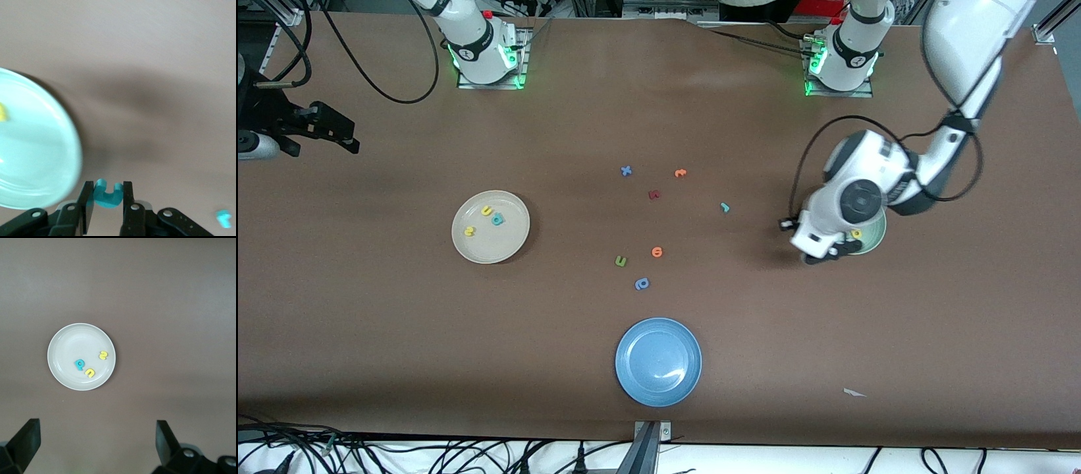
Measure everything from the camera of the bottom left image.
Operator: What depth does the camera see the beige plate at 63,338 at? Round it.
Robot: 23 inches.
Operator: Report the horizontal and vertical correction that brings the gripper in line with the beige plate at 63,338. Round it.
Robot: Left by 5 inches, up by 2 inches.
